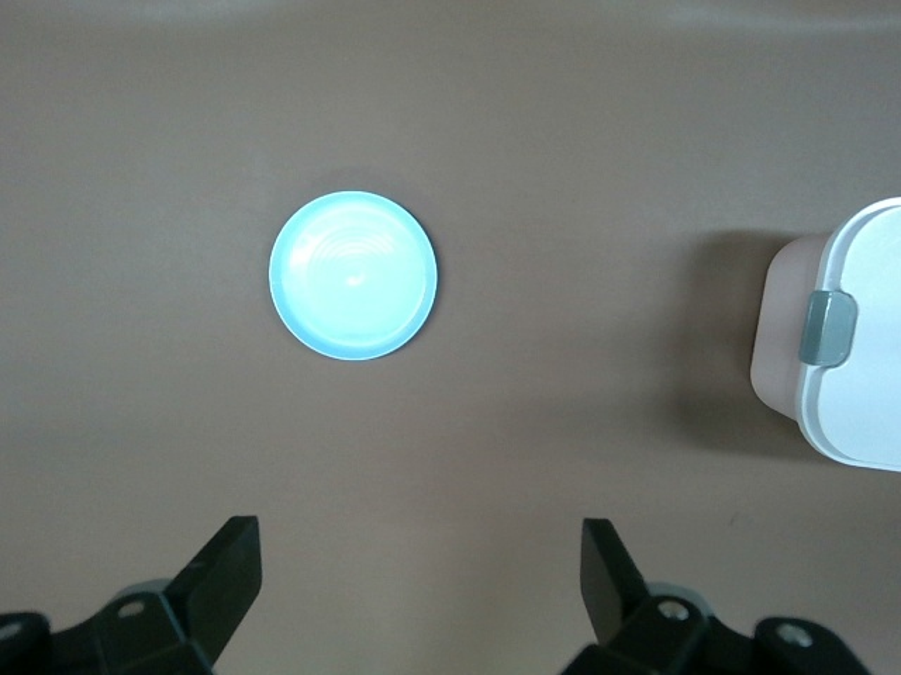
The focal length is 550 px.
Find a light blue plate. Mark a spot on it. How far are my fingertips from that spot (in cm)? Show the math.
Where the fingertips would meet: at (420, 549), depth ≈ 16.4 cm
Light blue plate: at (352, 263), depth ≈ 60.9 cm
Forward = object depth - fingertip depth = 60.9 - 16.4 = 44.5 cm
Right of the fingertips ≈ -10.4 cm
Down from the fingertips ≈ -15.1 cm
Total distance = √(forward² + right² + down²) = √(44.5² + (-10.4)² + (-15.1)²) = 48.1 cm
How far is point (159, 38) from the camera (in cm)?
58.9
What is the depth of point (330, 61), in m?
0.592
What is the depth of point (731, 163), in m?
0.603
